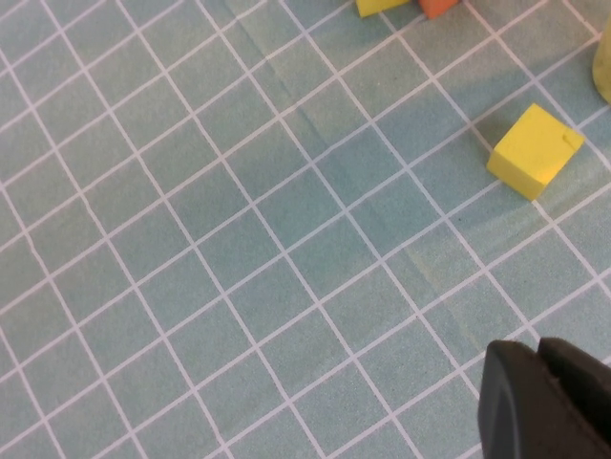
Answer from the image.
Question: How far off is the surface at column 554, row 291 from the surface at column 14, row 420 in mm? Digits only.
Answer: 342

Question: How far is the surface at column 554, row 291 from me, looking through this camera in mm? Digits only.
Answer: 335

Question: How much distance separates the camera from the surface at column 421, row 277 in mm? Digits only.
Answer: 349

Question: Say the depth of the surface at column 79, row 301. In mm, please. Digits only.
Answer: 384

Question: For this image, is the surface at column 260, row 149 less than 200 mm away from the camera? (Y/N)
Answer: N

Question: Depth of the surface at column 270, row 396 from the viewer in mm? Digits only.
Answer: 351

Question: Estimate how far from the lens the surface at column 14, row 420 is. In mm, please. Digits only.
Answer: 375

Question: Give the depth of the surface at column 68, row 240 relative to the camera. In mm, please. Digits only.
Answer: 395

